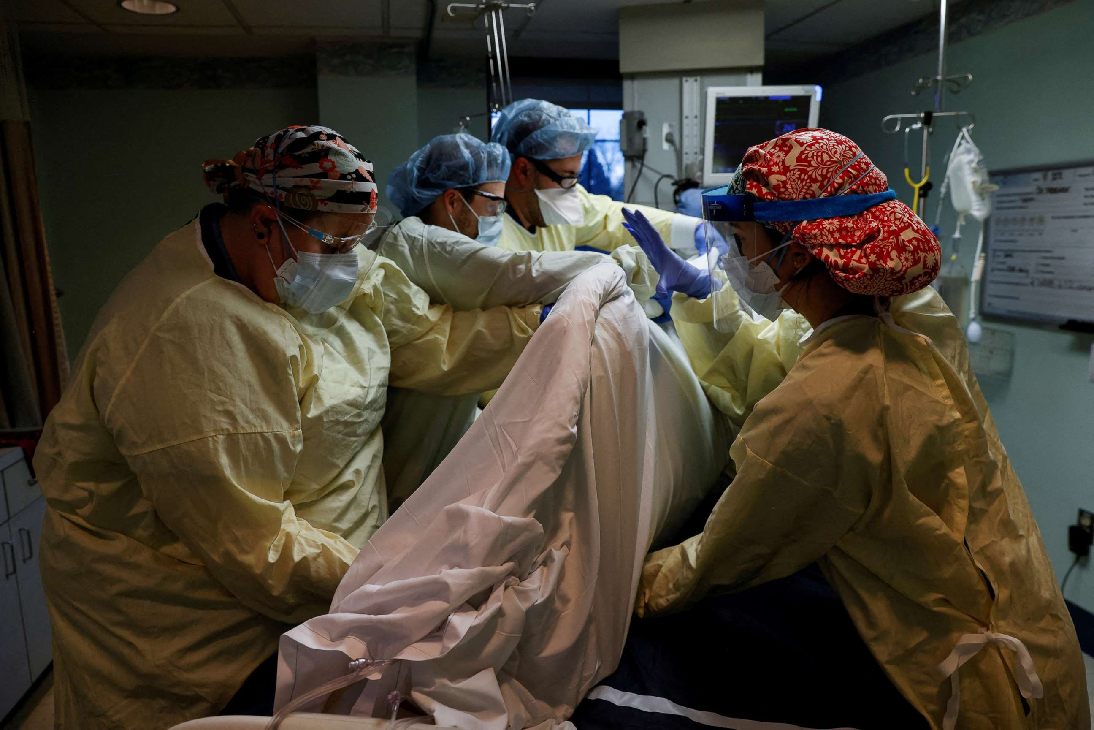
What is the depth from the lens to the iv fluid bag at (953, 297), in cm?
252.9
